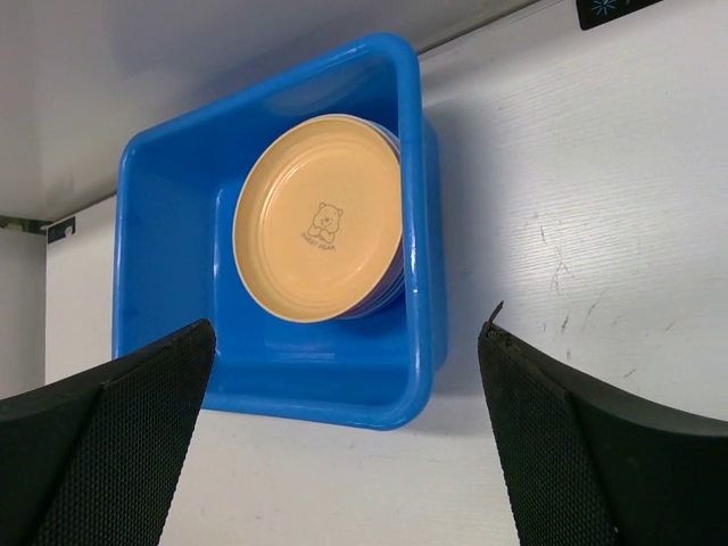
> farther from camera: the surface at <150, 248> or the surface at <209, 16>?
surface at <150, 248>
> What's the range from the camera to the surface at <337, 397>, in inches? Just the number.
14.6
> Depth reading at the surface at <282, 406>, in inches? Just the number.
14.6
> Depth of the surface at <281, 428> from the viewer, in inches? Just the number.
20.9
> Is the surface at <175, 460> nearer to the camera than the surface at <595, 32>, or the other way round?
surface at <175, 460>
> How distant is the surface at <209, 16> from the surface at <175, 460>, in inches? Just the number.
16.4
